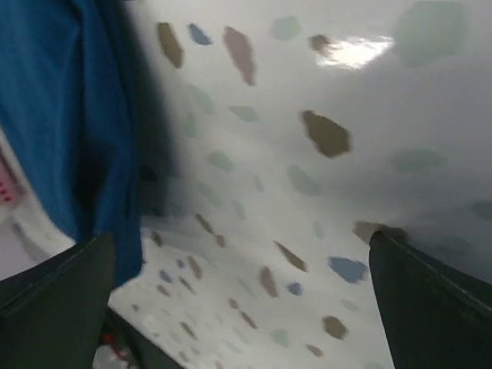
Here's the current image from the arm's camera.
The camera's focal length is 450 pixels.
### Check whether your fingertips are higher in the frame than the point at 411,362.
yes

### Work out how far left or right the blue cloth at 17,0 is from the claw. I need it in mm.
88 mm left

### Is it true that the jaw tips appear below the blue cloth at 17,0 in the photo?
yes

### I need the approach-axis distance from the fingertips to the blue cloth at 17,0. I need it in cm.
about 8.4 cm

